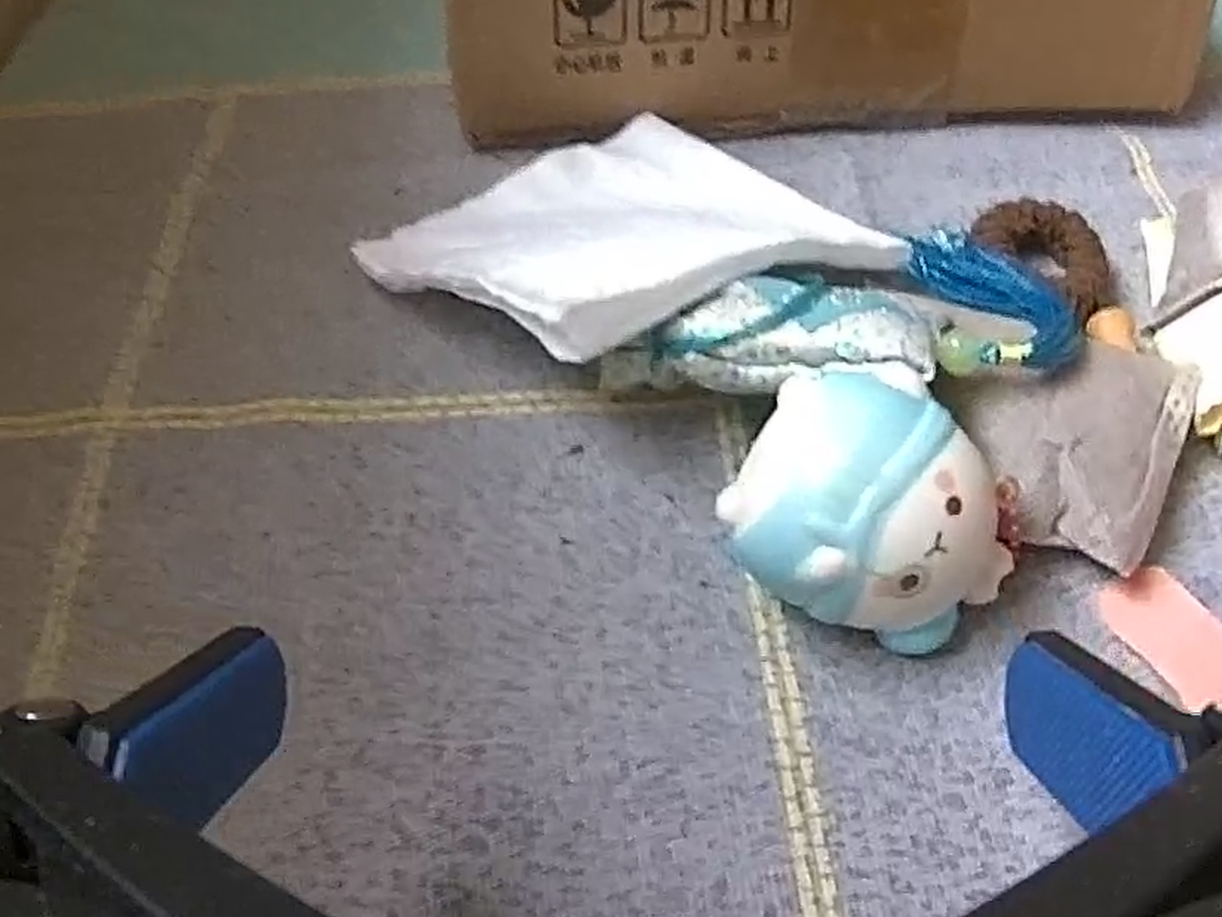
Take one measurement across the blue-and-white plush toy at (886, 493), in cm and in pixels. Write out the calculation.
True span ≈ 4.4 cm
Edges: (816, 617), (938, 403)
Span in pixels = √((938 − 816)² + (617 − 403)²) = 246 px
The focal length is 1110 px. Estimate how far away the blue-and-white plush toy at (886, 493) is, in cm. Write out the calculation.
Depth = focal length × true span ÷ span in pixels = 1110 × 4.4 ÷ 246 = 19.9 cm
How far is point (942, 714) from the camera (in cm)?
19.7
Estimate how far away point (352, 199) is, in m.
0.308
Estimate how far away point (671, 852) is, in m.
0.177
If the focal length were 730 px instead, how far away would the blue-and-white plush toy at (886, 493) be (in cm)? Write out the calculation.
Depth = focal length × true span ÷ span in pixels = 730 × 4.4 ÷ 246 = 13.1 cm
